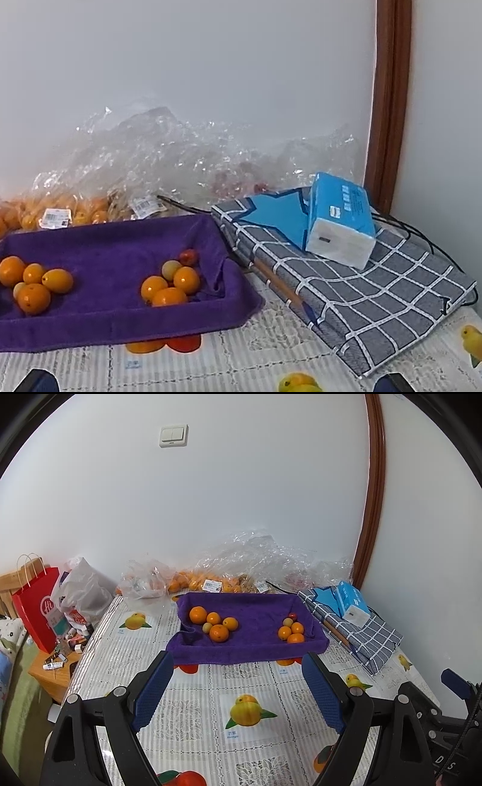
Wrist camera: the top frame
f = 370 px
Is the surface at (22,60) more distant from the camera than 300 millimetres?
yes
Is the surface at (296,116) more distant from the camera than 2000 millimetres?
no
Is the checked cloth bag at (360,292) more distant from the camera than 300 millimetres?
yes
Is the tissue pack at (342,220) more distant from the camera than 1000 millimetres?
no
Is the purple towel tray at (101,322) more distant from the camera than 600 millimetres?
no
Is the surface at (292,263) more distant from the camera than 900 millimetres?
no
